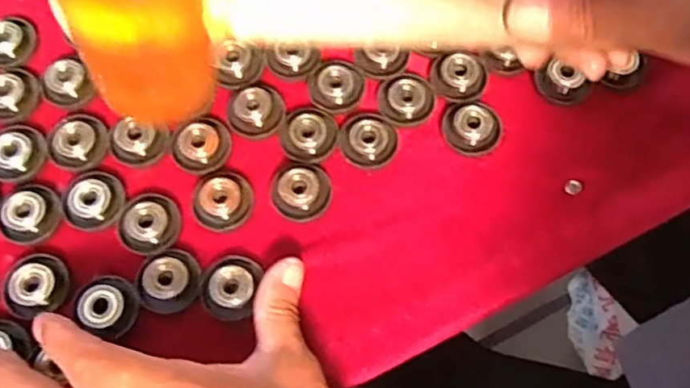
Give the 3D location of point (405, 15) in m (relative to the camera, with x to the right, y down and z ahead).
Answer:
(0.024, -0.071, 0.251)

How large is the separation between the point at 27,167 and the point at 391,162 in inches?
7.95

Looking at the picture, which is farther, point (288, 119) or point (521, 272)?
point (288, 119)

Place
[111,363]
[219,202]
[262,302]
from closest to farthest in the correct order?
[111,363], [262,302], [219,202]

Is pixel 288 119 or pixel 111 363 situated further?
pixel 288 119

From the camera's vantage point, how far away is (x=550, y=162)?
347mm

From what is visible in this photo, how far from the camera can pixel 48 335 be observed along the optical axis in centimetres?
27.5

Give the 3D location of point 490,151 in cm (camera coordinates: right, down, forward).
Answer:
(8.1, -2.4, 35.0)

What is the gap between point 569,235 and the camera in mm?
334

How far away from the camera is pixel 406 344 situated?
12.28 inches

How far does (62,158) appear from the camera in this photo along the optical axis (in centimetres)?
35.0

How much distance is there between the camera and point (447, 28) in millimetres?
255

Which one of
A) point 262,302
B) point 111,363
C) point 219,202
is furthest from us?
point 219,202

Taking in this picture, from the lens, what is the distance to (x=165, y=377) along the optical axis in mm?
251

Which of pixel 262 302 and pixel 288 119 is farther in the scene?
pixel 288 119

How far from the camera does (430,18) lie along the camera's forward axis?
25.2 cm

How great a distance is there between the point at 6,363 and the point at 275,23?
0.616 ft

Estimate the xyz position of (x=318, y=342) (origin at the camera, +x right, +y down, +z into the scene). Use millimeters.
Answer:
(-13, 75, 315)

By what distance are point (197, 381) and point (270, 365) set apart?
37mm

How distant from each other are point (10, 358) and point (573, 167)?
0.971 feet

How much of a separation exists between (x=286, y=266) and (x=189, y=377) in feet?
0.25

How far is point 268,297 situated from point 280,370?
0.130 feet

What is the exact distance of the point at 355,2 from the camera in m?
0.25
